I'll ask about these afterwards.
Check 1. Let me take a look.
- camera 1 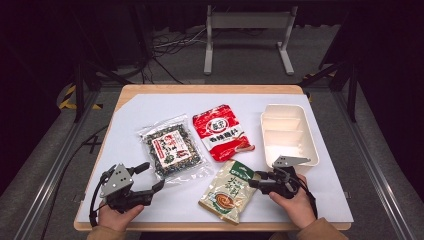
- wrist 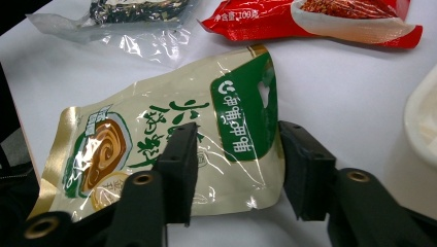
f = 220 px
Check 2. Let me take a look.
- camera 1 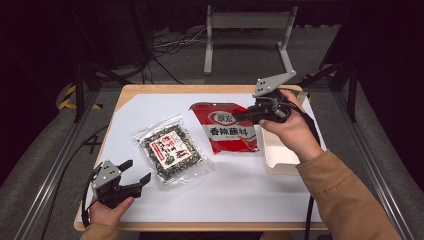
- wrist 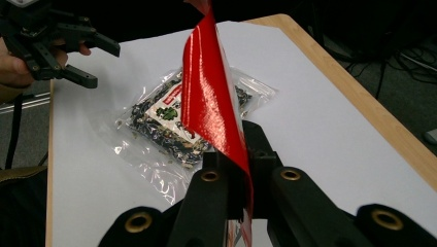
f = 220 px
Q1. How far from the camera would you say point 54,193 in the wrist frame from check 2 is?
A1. 30.5 centimeters

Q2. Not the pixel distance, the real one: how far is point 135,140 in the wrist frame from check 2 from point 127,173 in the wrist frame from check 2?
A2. 5.1 centimeters

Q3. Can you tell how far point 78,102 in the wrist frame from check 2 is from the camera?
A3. 39.6 centimeters

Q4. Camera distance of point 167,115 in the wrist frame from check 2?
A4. 36.3 centimeters

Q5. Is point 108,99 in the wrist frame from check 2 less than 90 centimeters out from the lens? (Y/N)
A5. Y

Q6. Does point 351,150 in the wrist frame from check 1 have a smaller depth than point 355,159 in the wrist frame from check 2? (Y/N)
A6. Y

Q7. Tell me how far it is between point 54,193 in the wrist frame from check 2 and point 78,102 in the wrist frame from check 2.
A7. 16.4 centimeters

